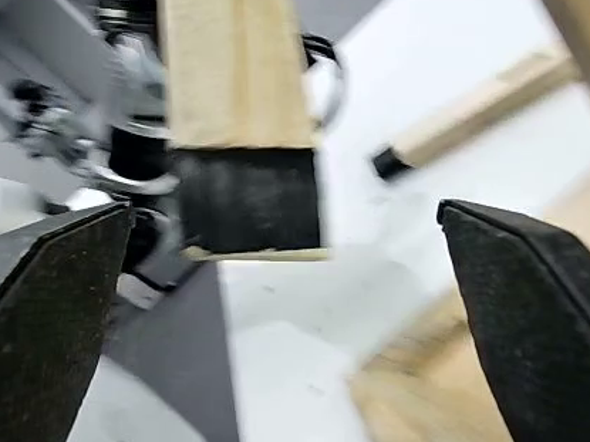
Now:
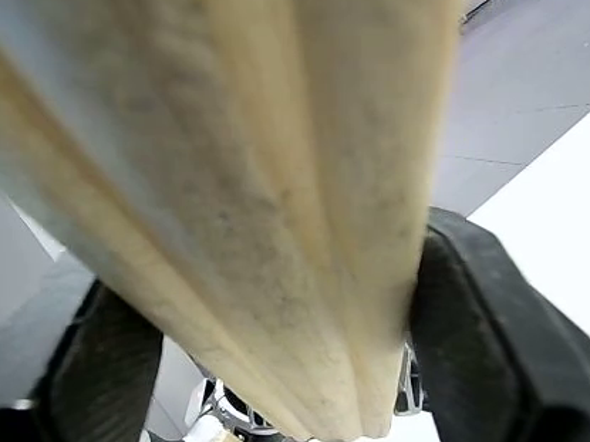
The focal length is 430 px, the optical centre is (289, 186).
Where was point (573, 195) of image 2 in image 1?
out of view
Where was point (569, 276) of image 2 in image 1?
[454, 41]
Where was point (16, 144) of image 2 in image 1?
out of view
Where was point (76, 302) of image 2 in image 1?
on the gripper
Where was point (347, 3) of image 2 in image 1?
out of view
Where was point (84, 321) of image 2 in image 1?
on the gripper
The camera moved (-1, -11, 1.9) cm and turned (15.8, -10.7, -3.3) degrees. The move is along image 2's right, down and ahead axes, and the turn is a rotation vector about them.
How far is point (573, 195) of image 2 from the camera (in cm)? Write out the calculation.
Same point in image 1: out of view, so can't triangulate
Depth ≈ 54.1 cm
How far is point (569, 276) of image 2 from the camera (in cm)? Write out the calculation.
Same point in image 1: (454, 41)
Lens distortion: small
Without the rotation = (454, 41) rotated by (-15.8, 10.7, 3.3) degrees = (548, 170)
Shift in y = 170 − 276 = -106 px
Pixels from centre = 170 − 186 = -16 px
Depth = (focal length × move down − pixels from centre × move ahead) / shift = (430 × (-11) − (-16) × 1.9) / (-106) = (-4730 − (-30.4)) / (-106) = -4699.6 / (-106) = 44.3 cm
